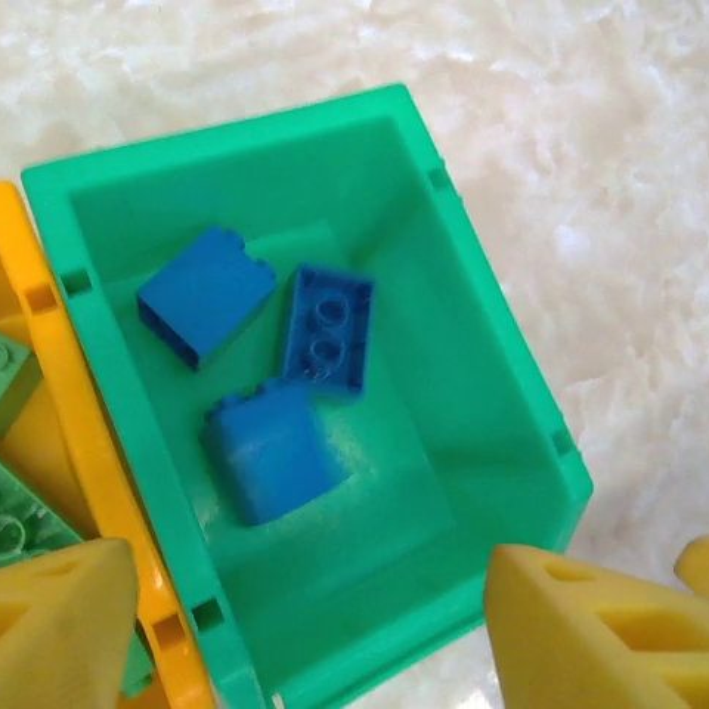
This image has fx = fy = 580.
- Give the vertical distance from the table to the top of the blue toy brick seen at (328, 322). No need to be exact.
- Approx. 3 cm
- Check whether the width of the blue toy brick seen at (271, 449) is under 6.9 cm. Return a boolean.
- True
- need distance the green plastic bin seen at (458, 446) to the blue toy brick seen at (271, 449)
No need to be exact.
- Approx. 7 cm
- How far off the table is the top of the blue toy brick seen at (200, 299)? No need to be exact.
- Approx. 4 cm
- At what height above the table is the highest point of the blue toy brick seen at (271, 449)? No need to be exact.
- Approx. 4 cm
